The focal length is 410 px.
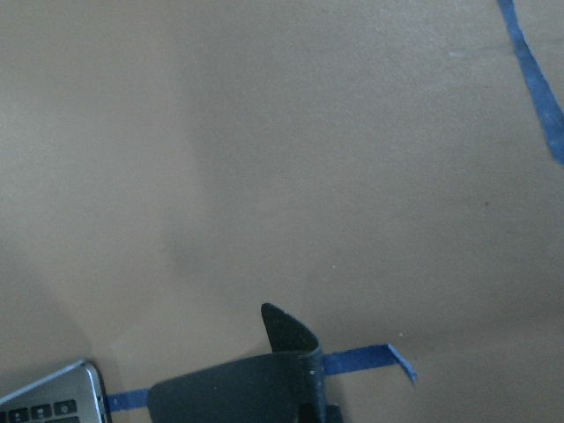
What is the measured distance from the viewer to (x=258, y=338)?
203mm

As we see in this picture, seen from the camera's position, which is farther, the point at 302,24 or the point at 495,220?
the point at 302,24

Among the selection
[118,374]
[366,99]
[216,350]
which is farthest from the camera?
[118,374]

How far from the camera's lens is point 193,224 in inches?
8.63

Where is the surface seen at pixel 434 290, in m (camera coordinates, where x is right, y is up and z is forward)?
(0.066, -0.035, 0.178)

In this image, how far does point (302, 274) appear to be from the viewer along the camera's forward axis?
197 mm

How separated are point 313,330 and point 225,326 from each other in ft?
0.156

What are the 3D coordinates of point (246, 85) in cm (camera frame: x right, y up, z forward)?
(-1.9, 6.5, 21.2)

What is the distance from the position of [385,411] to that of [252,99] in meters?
0.162

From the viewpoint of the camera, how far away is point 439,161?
179 mm

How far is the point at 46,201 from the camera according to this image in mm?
255

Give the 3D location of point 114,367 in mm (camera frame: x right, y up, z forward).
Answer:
(-97, -90, 233)

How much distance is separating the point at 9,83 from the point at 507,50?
0.293 meters

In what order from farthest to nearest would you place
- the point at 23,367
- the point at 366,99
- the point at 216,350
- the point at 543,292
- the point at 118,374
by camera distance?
1. the point at 23,367
2. the point at 118,374
3. the point at 216,350
4. the point at 366,99
5. the point at 543,292

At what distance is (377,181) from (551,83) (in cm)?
8.0

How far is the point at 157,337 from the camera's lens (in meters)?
0.224

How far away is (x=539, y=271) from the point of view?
16.5cm

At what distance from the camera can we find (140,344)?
227 mm

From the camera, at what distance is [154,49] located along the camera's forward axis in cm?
23.1

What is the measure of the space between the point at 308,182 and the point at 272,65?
0.063 metres

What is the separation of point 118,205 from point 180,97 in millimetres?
72

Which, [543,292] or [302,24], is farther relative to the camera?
[302,24]

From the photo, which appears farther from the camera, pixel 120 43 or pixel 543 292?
pixel 120 43
